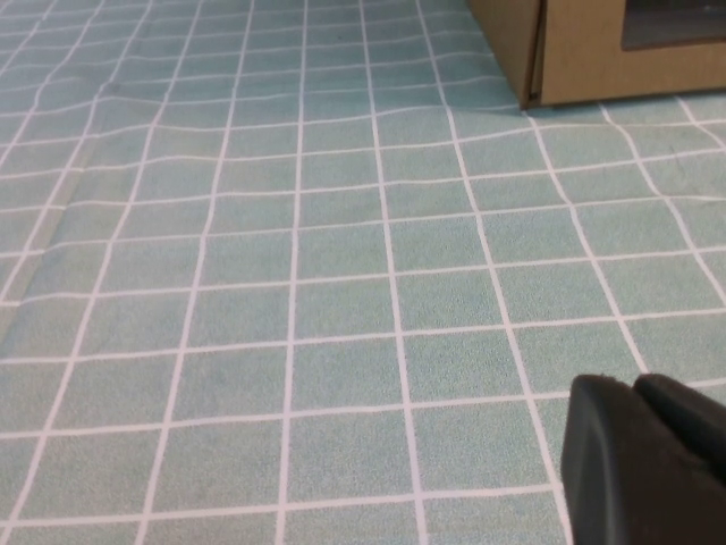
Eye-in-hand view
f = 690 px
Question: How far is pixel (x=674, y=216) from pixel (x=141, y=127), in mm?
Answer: 322

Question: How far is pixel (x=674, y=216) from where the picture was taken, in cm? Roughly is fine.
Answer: 34

